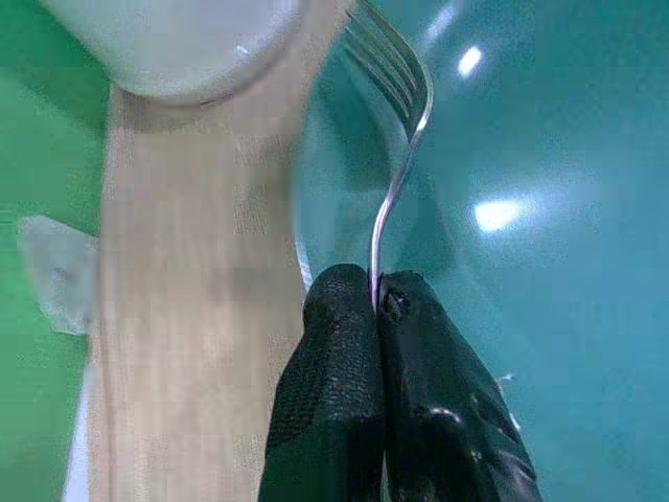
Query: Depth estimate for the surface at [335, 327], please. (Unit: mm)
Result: Roughly 71 mm.
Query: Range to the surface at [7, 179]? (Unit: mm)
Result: Close to 178 mm.
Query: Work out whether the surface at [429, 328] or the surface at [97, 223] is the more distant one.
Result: The surface at [97, 223] is further.
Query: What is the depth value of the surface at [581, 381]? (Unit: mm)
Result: About 123 mm.
